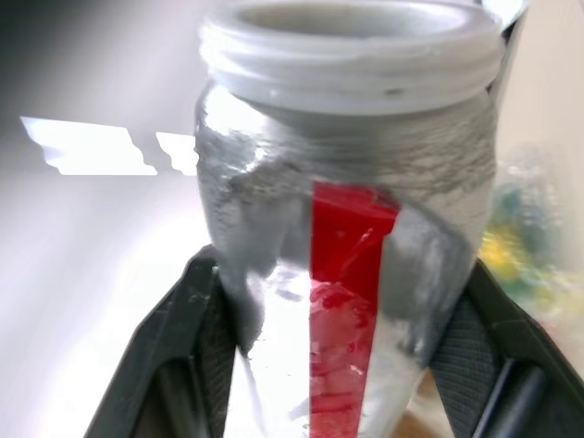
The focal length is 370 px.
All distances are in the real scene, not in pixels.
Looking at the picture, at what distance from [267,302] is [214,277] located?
0.042 feet

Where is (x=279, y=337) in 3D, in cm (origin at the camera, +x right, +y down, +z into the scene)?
(-0.2, 2.2, 6.9)

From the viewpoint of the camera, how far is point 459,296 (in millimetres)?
69

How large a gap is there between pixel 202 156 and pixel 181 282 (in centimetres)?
2.5

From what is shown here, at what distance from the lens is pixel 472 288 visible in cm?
6.7

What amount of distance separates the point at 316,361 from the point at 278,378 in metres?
0.012

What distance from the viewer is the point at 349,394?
0.250ft

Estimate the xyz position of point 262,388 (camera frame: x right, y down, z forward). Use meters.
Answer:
(-0.007, 0.038, 0.082)

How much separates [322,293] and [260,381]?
1.32 inches

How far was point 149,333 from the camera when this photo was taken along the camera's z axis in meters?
0.062

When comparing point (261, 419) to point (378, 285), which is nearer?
point (378, 285)

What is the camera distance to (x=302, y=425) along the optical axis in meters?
0.085

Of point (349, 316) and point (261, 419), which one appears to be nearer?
point (349, 316)

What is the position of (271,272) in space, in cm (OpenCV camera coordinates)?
(-0.3, 0.9, 6.2)

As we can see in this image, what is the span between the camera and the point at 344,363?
0.230 feet

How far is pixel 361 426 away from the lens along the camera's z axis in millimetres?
85

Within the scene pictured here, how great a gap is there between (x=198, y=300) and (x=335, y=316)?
0.025m

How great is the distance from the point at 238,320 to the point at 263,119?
1.60 inches

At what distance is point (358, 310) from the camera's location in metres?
0.062

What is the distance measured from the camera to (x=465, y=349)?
6.7 centimetres

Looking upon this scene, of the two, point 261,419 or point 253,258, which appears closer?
point 253,258
